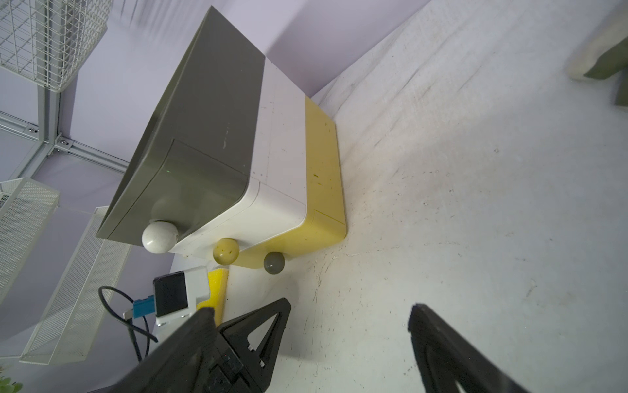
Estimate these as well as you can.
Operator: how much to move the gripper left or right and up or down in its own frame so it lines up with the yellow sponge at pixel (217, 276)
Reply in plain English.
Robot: The sideways and vertical offset from the gripper's axis to the yellow sponge at pixel (217, 276) is 0.189 metres to the left and 0.250 metres down.
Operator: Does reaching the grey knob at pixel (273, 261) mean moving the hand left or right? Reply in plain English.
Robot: The grey knob at pixel (273, 261) lies to the gripper's left.
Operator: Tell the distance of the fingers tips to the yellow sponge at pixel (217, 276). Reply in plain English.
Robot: From the end effector fingertips to the yellow sponge at pixel (217, 276) it is 0.407 metres.
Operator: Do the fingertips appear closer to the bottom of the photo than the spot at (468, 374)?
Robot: No.
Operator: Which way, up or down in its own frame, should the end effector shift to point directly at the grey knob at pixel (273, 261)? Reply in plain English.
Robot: For pointing at the grey knob at pixel (273, 261), the required vertical shift in the gripper's own frame is down.
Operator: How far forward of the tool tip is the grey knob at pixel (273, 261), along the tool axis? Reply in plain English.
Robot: Depth-wise, along the approach, the grey knob at pixel (273, 261) lies in front of the fingers by 0.160 metres.
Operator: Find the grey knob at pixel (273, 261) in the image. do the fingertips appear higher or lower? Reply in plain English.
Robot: The fingertips are lower in the image.
